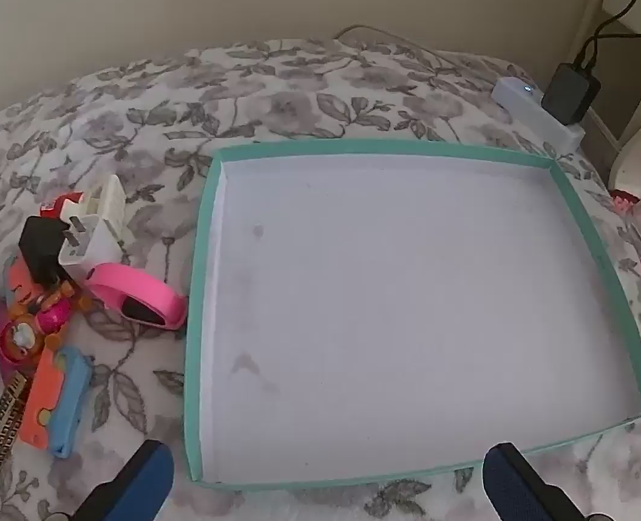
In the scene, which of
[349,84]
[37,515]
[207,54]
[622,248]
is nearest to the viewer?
[37,515]

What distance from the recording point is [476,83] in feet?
1.371

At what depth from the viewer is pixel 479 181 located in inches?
11.80

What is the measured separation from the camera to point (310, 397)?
0.642 feet

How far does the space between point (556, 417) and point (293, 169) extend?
26.2 cm

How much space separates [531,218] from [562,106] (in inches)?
6.60

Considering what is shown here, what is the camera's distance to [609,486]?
0.513 ft

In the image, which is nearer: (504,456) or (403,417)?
(504,456)

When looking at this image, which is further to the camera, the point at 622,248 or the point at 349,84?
the point at 349,84

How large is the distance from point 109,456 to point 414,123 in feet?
1.228

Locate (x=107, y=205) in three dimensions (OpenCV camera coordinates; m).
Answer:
(-0.159, -0.048, 0.249)

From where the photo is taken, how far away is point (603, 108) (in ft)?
1.303

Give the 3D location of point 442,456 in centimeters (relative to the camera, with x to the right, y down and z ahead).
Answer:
(6.7, 10.5, 17.5)

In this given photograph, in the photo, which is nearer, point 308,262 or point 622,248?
point 308,262

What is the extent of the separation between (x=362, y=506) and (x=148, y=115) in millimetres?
416

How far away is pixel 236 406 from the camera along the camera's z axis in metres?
0.193

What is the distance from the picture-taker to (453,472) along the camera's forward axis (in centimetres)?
17.2

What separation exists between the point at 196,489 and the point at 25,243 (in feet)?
0.734

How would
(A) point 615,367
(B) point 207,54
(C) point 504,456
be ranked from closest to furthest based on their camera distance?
(C) point 504,456, (A) point 615,367, (B) point 207,54

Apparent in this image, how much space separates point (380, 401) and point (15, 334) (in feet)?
0.784

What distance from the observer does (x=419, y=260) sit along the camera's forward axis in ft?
0.817

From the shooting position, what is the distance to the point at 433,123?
35.0cm

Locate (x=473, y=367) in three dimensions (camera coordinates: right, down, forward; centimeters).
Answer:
(9.3, 6.2, 20.5)
